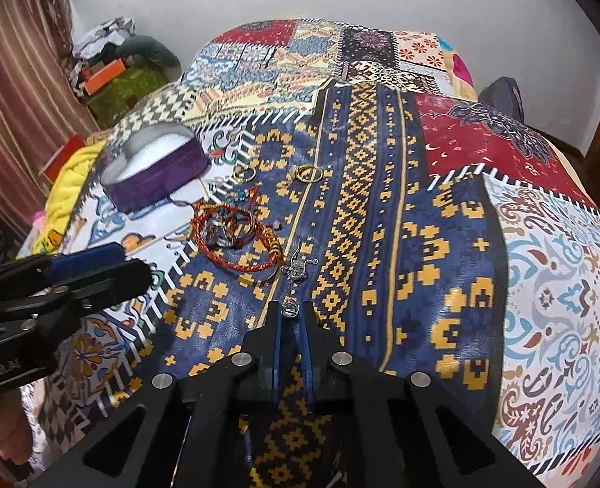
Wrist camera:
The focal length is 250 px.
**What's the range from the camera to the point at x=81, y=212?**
Maybe 20.5 cm.

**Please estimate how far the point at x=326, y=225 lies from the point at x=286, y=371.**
About 9.3 cm apart.

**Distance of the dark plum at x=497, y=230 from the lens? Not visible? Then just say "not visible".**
not visible

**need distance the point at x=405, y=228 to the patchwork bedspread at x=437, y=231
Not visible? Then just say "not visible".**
I'd say 1.7 cm.

